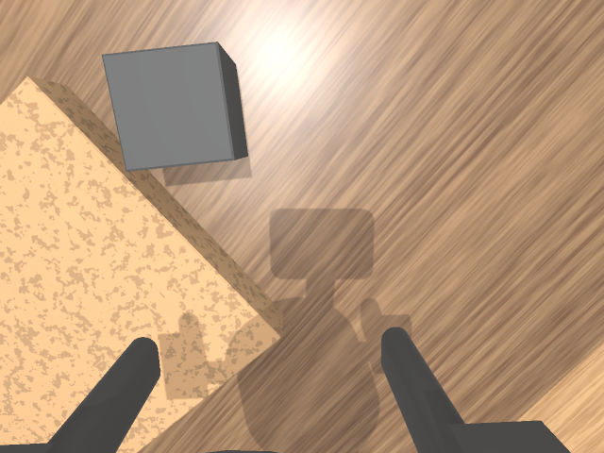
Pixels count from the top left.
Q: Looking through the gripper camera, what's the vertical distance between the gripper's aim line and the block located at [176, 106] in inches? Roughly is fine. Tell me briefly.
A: 4in up in the tool frame.
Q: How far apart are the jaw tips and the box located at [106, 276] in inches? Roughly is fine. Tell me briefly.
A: 4in.
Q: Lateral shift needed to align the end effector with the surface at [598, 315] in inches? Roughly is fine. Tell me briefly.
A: That's 7in right.
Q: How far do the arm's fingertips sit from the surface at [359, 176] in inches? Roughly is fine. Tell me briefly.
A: Distance is 4in.
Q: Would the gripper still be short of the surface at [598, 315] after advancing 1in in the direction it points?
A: yes
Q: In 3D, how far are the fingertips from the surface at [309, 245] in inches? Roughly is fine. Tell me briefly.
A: The fingertips are 3in from the surface at [309, 245].
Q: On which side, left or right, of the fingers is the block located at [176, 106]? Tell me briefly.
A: Hmm, left.
